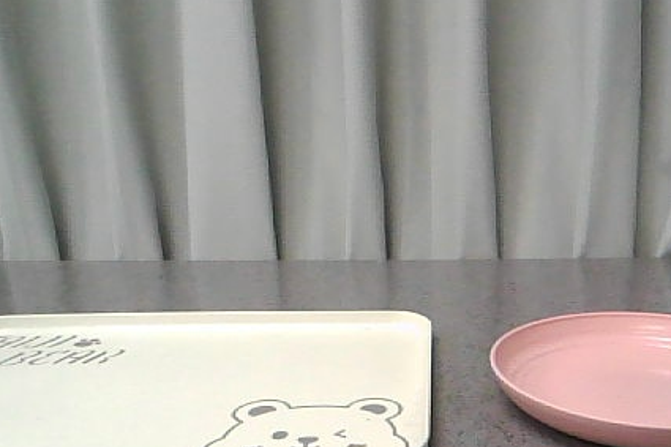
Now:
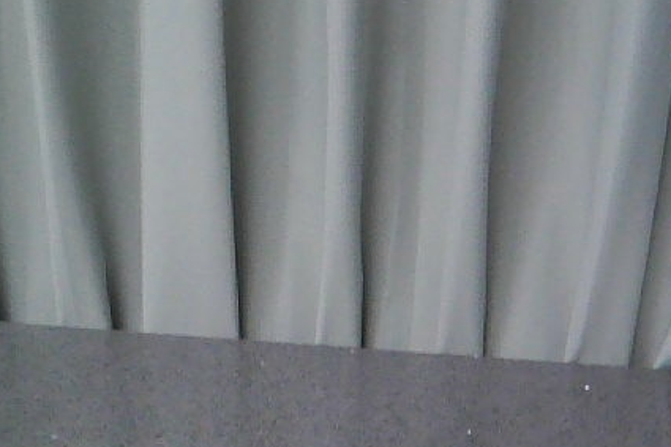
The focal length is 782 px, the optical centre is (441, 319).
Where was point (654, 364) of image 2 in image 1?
[656, 252]
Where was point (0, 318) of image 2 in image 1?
[64, 258]
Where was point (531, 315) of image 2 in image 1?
[539, 218]
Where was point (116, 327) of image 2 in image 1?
[166, 259]
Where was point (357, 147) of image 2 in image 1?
[370, 70]
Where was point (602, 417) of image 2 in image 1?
[609, 282]
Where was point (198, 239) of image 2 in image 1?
[236, 168]
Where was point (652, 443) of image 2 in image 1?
[656, 291]
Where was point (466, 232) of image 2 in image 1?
[472, 140]
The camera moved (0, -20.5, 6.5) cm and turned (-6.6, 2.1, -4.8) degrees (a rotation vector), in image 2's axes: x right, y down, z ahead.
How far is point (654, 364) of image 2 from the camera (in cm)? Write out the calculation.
Match in image 1: (656, 252)
Lens distortion: small
Without the rotation = (656, 252) rotated by (6.6, -2.1, 4.8) degrees = (637, 178)
Disparity in y = 178 - 364 = -186 px
Pixels from centre = 178 - 319 = -141 px
Depth = (focal length · move down - pixels from centre · move ahead) / disparity = (782 · (-20.5) - (-141) · 6.5) / (-186) = (-16031 - (-916.5)) / (-186) = -15114.5 / (-186) = 81.3 cm
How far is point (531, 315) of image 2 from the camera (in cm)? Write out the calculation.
Match in image 1: (539, 218)
Lens distortion: small
Without the rotation = (539, 218) rotated by (6.6, -2.1, 4.8) degrees = (524, 133)
Disparity in y = 133 - 315 = -182 px
Pixels from centre = 133 - 319 = -186 px
Depth = (focal length · move down - pixels from centre · move ahead) / disparity = (782 · (-20.5) - (-186) · 6.5) / (-182) = (-16031 - (-1209)) / (-182) = -14822 / (-182) = 81.4 cm
